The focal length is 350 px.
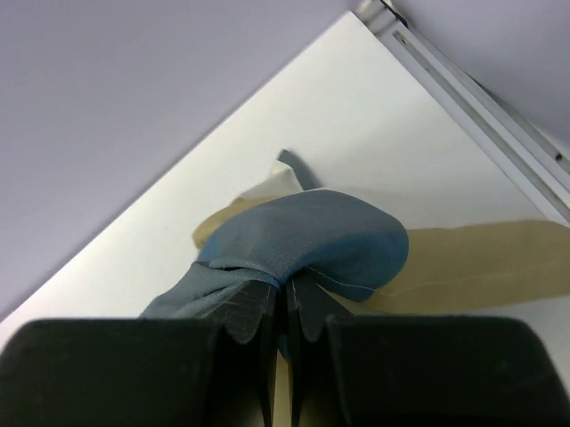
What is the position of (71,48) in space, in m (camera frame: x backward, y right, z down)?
(-0.383, -0.236, -0.191)

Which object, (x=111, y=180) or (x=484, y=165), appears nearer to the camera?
(x=484, y=165)

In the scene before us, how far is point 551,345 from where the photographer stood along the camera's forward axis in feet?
1.075

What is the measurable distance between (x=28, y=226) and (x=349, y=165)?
0.540 m

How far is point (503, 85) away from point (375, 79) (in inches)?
5.94

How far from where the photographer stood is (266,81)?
551mm

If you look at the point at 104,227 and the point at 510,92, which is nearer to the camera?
the point at 510,92

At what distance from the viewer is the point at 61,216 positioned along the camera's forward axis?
60.4 cm

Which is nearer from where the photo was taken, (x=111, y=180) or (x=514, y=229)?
(x=514, y=229)

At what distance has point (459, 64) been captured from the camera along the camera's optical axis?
1.439 feet

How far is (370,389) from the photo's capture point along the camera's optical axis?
0.096 ft

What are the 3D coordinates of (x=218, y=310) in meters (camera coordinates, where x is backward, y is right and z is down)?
(-0.085, -0.016, 0.022)

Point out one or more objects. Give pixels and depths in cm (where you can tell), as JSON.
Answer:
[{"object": "pillowcase", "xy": [303, 245]}, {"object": "raised metal rail", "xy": [485, 99], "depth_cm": 41.3}]

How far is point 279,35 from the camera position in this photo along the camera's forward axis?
48.9 centimetres

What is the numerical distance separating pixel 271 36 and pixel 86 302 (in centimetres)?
57.4

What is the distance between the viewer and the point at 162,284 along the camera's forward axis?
1.887ft

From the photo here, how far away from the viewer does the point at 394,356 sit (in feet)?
0.102

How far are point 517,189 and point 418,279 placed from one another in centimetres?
14.7
